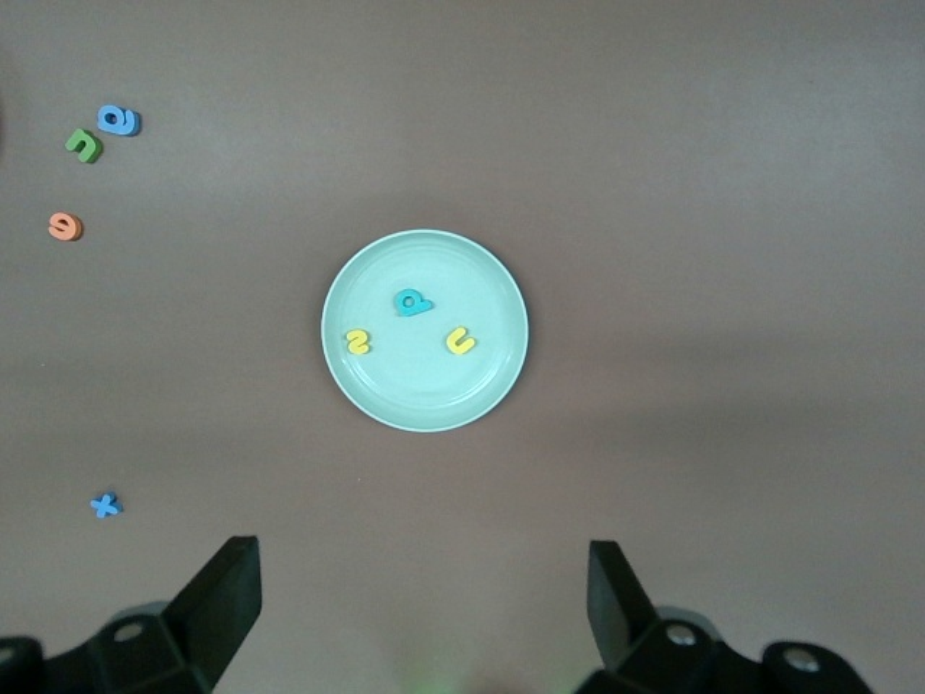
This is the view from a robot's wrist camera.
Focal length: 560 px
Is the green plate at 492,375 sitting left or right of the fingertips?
right
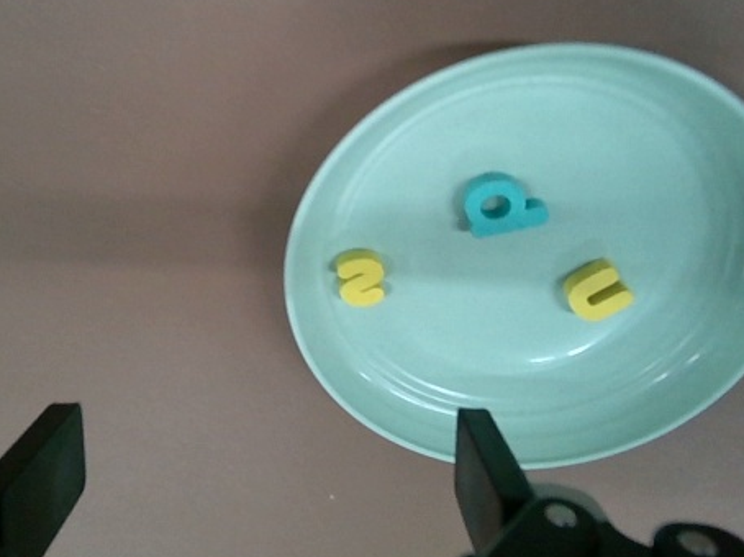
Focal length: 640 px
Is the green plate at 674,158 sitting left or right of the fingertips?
right
